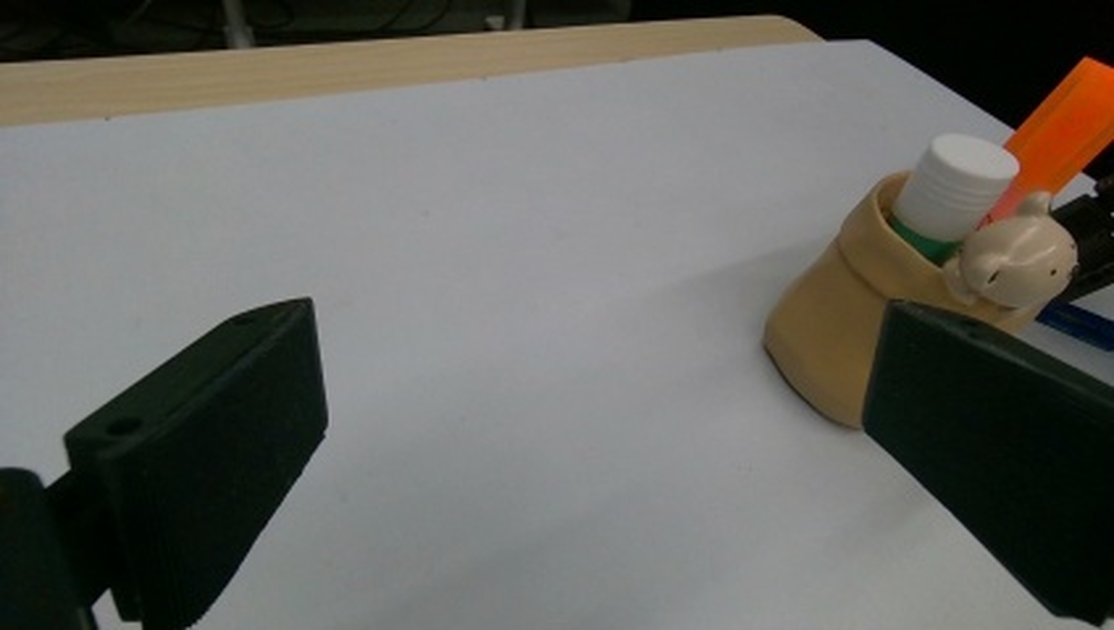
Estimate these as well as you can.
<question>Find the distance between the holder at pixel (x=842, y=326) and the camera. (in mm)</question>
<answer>209</answer>
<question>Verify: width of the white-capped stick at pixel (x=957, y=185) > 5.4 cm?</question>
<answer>Nope</answer>
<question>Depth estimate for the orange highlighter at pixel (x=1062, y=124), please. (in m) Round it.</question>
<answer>0.19</answer>
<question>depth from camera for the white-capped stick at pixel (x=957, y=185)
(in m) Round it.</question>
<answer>0.17</answer>
